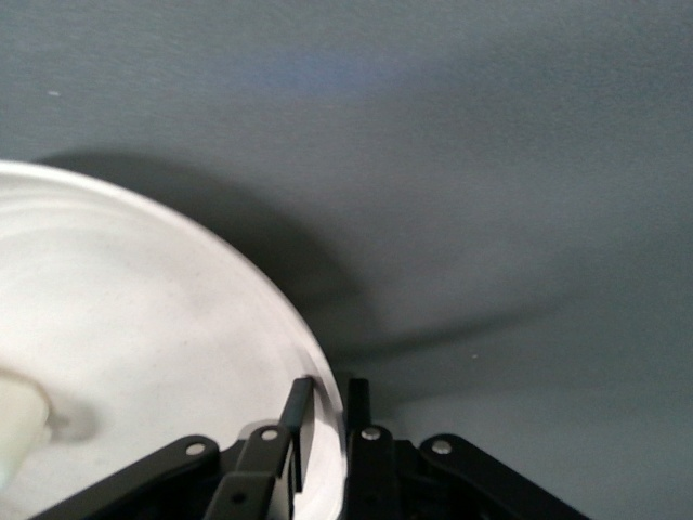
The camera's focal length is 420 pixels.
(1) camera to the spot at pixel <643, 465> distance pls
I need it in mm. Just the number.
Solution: 185
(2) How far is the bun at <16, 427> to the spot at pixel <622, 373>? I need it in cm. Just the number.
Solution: 23.2
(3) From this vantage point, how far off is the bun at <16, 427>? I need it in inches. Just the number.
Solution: 6.1
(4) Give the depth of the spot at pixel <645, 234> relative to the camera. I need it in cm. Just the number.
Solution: 13.7
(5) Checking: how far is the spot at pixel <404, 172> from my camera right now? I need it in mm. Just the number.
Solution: 131
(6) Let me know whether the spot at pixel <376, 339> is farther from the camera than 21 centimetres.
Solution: No.
